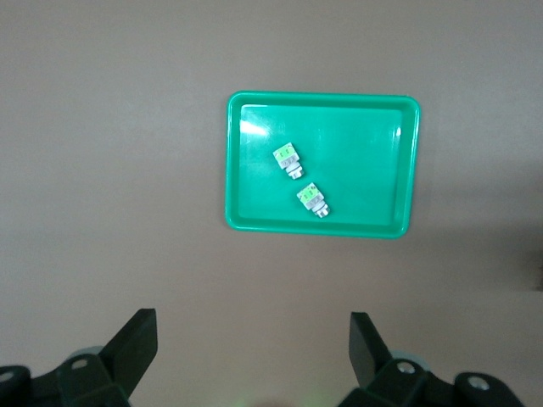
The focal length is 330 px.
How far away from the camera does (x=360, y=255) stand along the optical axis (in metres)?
0.637

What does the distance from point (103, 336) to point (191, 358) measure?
197 mm

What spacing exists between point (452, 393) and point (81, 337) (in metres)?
0.802

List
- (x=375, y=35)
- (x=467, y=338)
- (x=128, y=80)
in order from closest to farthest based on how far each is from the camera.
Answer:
(x=375, y=35) → (x=128, y=80) → (x=467, y=338)

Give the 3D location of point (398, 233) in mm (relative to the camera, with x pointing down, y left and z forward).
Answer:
(49, -228, 603)

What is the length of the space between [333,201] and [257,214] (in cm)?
14.6

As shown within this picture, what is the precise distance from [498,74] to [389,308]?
0.469m

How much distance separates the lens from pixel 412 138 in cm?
57.4

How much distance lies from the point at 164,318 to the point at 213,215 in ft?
0.813

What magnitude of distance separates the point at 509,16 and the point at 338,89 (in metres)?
0.304

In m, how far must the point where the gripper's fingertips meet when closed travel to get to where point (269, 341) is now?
0.559

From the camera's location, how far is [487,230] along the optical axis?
0.614 meters

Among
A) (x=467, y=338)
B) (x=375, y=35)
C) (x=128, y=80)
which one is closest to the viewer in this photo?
(x=375, y=35)

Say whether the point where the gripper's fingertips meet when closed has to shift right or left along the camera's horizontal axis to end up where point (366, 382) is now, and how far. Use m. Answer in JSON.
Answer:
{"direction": "right", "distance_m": 0.044}

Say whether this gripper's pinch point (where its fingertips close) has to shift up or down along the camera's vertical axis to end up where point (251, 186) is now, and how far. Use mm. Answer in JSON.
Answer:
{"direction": "up", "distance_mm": 102}

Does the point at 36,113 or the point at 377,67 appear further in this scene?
the point at 36,113

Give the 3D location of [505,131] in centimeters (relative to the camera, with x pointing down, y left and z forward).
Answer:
(-13.5, -41.2, 58.1)

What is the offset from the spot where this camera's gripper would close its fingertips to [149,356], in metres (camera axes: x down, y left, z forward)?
(0.003, 0.044, -0.021)

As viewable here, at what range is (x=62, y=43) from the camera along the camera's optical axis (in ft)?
1.976

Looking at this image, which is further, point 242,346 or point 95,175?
point 242,346

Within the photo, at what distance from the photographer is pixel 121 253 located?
0.667m

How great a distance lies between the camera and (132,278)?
67.5 centimetres

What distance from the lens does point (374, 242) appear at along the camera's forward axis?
2.070 ft

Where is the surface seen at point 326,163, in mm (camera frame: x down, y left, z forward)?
(-82, -97, 611)

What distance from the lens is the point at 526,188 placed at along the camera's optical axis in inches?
23.49

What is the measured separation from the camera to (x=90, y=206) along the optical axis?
25.74 inches

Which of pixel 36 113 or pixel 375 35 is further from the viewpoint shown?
pixel 36 113
